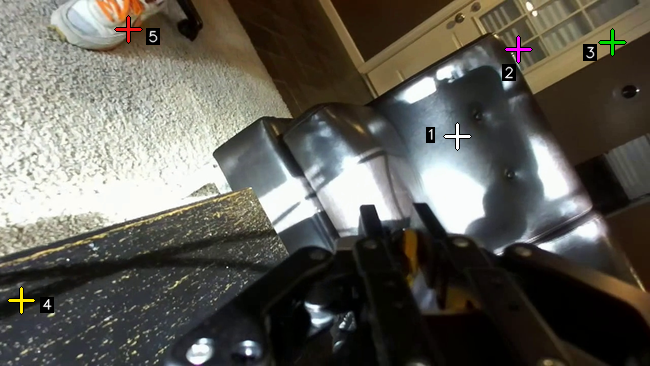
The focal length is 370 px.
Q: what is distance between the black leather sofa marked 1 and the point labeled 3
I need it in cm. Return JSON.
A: {"estimate_cm": 261}
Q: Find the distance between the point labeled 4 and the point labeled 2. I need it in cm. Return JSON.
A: {"estimate_cm": 357}
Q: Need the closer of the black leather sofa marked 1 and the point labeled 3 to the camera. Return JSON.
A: {"estimate": "black leather sofa marked 1"}
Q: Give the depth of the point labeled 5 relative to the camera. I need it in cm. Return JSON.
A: {"estimate_cm": 81}
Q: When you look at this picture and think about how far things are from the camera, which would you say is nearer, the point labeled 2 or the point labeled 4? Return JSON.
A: {"estimate": "point labeled 4"}
